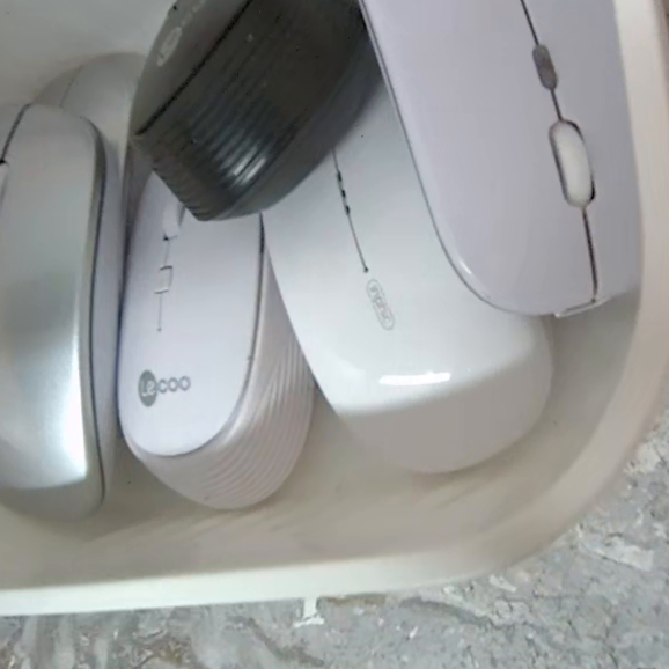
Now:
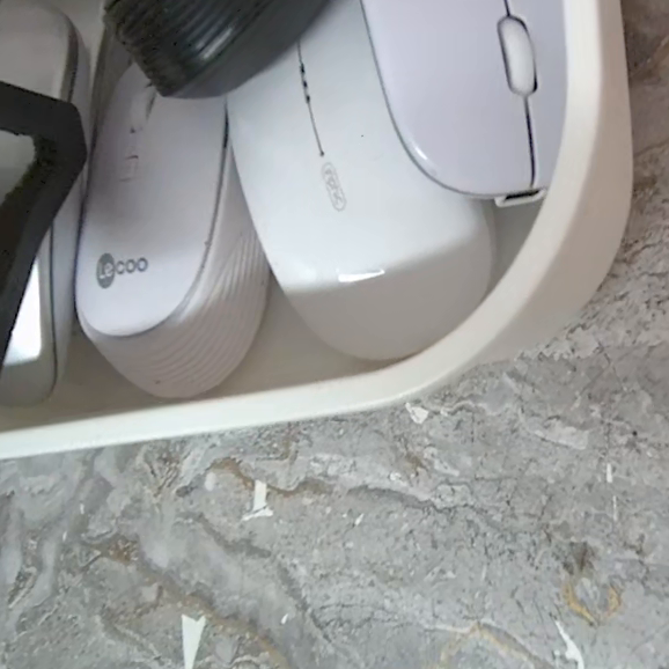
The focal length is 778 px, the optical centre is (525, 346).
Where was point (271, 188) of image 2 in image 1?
[312, 299]
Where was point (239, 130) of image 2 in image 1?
[275, 238]
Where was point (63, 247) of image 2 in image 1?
[102, 362]
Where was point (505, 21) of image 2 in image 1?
[557, 126]
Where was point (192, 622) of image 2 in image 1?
out of view
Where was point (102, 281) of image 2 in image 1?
[144, 399]
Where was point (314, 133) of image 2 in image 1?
[356, 247]
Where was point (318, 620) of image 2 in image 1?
out of view
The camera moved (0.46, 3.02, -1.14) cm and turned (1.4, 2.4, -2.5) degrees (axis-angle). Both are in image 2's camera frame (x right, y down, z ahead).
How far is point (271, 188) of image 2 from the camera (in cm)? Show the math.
Match in image 1: (312, 299)
Lens distortion: small, but non-square pixels can throw off triangulation
Estimated depth ≈ 19.6 cm
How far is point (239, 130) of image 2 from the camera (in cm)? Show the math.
Match in image 1: (275, 238)
Lens distortion: small, but non-square pixels can throw off triangulation
Estimated depth ≈ 20.2 cm
